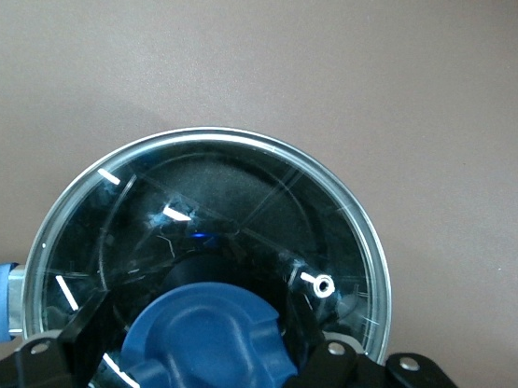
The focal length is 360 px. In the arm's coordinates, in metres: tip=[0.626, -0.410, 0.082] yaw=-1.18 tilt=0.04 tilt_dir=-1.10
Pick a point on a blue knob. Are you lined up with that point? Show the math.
Blue knob: at (205, 337)
Where the gripper would land: (199, 304)
Error right in the image ≈ 0.003 m
Error up in the image ≈ 0.004 m
Image right, in the arm's axes = (cos(yaw), sin(yaw)) = (cos(-1.18), sin(-1.18)) = (0.381, -0.925)
Image up, in the arm's axes = (-sin(yaw), cos(yaw)) = (0.925, 0.381)
Move = error right × image right + error up × image up = 0.003 × (0.381, -0.925) + 0.004 × (0.925, 0.381) = (0.005, -0.001) m
Goal = tip + move = (0.626, -0.410) + (0.005, -0.001) = (0.631, -0.411) m
Distance to move = √(0.005² + (-0.001)²) = 0.005 m
Lined up (within 0.02 m)? 0.005 < 0.02, so yes
